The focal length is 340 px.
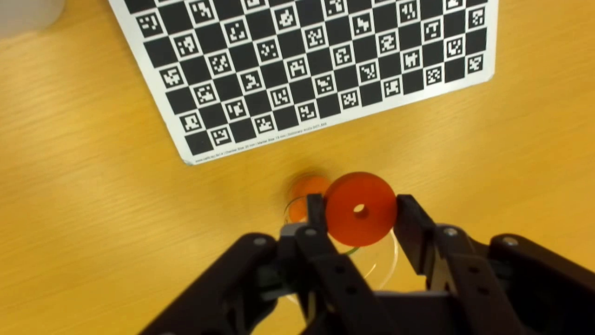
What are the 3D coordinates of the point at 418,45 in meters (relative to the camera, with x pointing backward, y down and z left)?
(-0.295, -0.107, -0.103)

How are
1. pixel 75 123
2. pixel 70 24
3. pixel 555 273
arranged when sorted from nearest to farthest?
1. pixel 555 273
2. pixel 70 24
3. pixel 75 123

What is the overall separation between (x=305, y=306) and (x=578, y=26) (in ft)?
1.240

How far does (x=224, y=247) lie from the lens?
360 millimetres

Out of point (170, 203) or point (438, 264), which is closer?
point (438, 264)

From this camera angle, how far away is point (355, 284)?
0.296ft

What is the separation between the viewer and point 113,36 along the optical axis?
265 millimetres

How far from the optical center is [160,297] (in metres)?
0.374

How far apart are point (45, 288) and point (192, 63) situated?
279 millimetres

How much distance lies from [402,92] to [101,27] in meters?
0.254

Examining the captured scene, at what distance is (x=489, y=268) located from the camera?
97 millimetres

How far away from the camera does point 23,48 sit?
0.260m

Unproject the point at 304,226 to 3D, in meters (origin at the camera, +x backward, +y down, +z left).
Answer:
(-0.129, 0.022, -0.002)

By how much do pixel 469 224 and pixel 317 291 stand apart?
36.1 cm

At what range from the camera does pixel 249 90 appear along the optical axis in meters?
0.288

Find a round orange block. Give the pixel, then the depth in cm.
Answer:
(360,225), 16.0 cm

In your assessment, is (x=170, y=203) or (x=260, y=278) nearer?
(x=260, y=278)

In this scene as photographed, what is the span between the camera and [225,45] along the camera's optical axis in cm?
26.9
